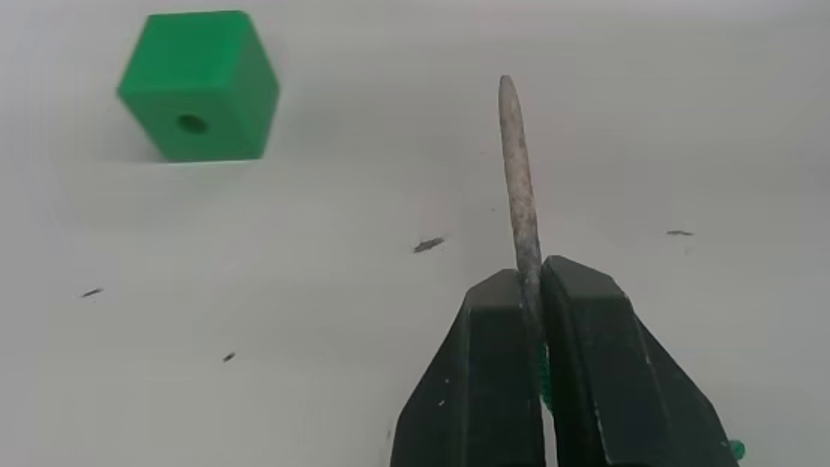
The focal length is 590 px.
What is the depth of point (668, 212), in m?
0.148
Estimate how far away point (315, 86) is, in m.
0.180
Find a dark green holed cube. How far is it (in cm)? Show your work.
Position in the image: (200, 81)
Endpoints: (117, 86), (278, 86)
Apparent size = 278 - 117 = 161 px
True size ≈ 4.2 cm
Depth = focal length * true size / apparent size = 590 * 4.2 / 161 = 15.4 cm
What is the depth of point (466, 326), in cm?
7.5
